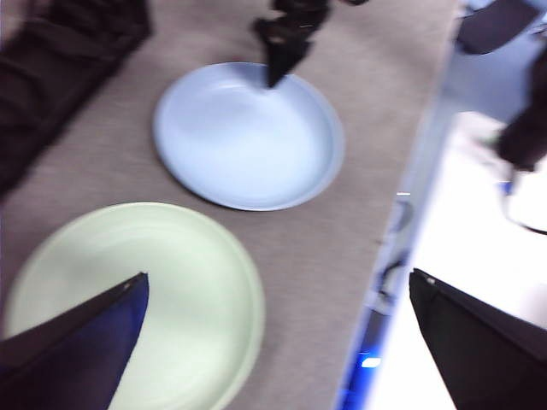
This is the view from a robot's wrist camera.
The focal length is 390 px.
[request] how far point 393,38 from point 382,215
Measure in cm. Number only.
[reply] 29.5
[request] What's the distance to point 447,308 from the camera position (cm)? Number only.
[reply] 10.8
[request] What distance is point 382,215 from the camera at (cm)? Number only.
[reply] 42.9
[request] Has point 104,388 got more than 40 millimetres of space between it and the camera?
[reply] Yep.
